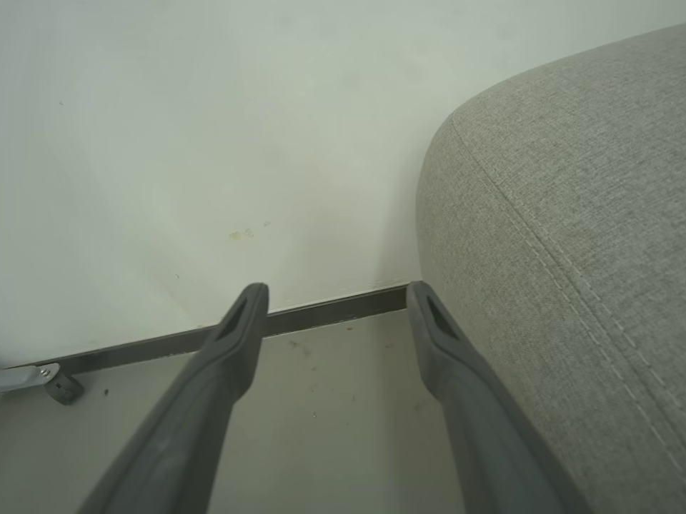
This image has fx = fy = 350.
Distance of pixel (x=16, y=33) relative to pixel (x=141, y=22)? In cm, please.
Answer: 13.4 cm
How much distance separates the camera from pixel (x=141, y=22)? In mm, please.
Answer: 353 mm
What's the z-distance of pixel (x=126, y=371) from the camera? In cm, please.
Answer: 66.9 cm
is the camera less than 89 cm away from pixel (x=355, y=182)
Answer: yes
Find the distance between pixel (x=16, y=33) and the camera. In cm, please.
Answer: 35.7 cm
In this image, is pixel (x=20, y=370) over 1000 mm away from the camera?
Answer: no
